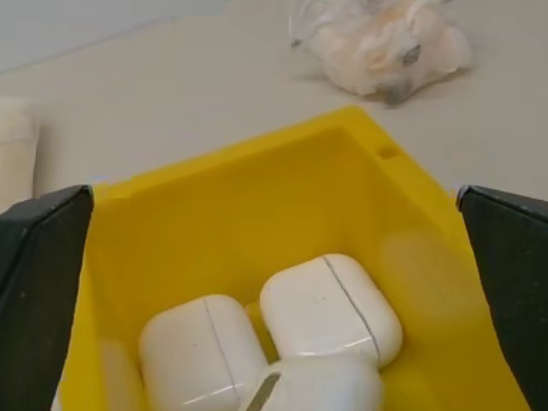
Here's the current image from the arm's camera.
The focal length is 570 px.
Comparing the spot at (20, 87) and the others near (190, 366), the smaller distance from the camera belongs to the others near (190, 366).
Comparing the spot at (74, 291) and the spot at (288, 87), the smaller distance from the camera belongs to the spot at (74, 291).
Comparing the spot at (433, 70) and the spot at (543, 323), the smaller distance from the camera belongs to the spot at (543, 323).
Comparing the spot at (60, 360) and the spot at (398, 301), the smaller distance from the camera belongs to the spot at (60, 360).
